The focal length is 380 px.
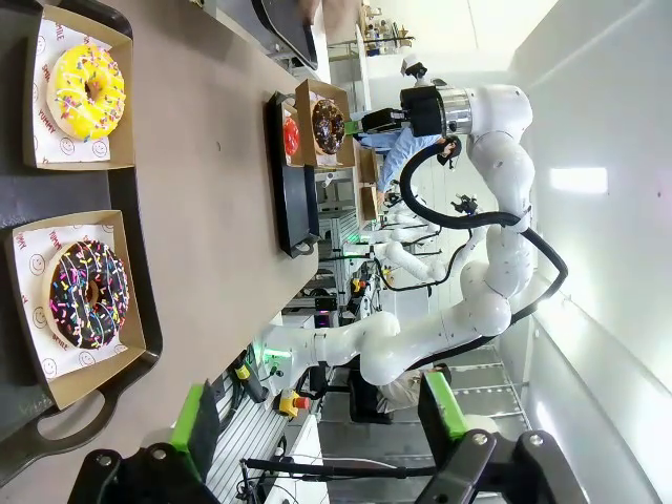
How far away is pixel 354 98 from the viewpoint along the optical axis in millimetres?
4343

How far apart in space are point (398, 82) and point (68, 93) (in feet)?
15.31

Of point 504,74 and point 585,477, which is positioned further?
point 504,74

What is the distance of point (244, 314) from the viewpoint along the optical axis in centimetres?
67.4

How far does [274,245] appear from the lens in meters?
0.84

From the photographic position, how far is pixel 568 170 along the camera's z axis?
2.96 metres

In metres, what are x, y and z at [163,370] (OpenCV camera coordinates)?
(-0.204, 0.136, 0.425)

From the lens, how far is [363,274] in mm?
2971

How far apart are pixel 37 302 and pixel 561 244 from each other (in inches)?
153.97

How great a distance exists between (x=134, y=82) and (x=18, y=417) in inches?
15.09

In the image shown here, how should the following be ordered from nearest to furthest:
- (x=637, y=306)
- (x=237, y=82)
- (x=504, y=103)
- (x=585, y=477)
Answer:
1. (x=504, y=103)
2. (x=237, y=82)
3. (x=637, y=306)
4. (x=585, y=477)

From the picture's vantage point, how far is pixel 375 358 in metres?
0.99

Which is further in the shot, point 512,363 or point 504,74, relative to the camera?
point 512,363

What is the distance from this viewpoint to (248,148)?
2.369 ft

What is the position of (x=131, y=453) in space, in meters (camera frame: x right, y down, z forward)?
(-0.217, 0.213, 0.341)

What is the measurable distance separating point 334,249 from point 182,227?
2134 millimetres

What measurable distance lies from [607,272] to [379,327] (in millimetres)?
2428

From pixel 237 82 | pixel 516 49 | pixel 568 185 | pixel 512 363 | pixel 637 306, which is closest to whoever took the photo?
pixel 237 82

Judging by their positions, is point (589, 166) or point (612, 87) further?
point (589, 166)

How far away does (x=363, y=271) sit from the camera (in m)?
2.96

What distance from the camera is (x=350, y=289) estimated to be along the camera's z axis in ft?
9.22

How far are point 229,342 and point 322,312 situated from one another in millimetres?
2297

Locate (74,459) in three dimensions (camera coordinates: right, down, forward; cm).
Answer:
(-23.6, 18.4, 26.0)
